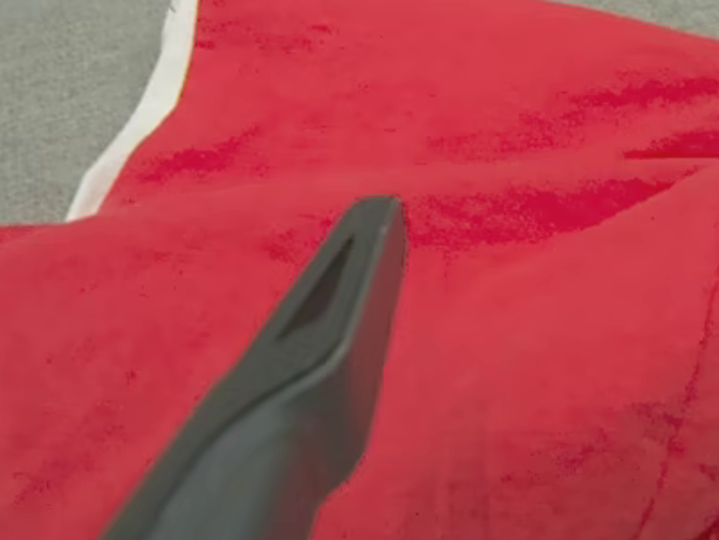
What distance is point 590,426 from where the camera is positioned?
0.416 feet

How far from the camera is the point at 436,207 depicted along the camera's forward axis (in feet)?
0.594

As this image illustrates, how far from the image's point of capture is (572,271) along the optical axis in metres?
0.148

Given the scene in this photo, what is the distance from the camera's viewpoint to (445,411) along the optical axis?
0.426 ft

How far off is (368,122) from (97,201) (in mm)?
69

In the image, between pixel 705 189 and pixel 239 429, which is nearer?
pixel 239 429

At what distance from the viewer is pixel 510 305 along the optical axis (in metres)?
0.146

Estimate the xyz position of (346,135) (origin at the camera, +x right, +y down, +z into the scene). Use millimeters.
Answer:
(-3, -35, 230)

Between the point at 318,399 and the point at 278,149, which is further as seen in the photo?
the point at 278,149

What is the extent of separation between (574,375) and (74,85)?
21.3cm

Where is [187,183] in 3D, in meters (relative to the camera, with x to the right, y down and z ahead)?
(-0.042, -0.022, 0.233)

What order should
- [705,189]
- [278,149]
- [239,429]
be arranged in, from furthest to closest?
1. [278,149]
2. [705,189]
3. [239,429]

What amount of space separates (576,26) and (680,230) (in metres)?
0.102

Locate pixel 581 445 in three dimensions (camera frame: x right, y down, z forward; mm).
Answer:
(32, 26, 127)

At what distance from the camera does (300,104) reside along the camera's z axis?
24.0cm

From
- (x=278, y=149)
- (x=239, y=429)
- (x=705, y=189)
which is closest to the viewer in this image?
(x=239, y=429)

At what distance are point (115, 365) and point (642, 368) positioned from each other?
8.3 centimetres

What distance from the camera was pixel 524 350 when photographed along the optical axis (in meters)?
0.134

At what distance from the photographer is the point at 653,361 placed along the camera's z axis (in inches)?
5.13

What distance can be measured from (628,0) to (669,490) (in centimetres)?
19.3

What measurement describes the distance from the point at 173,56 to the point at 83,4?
0.089m

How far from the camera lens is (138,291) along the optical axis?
0.160 metres
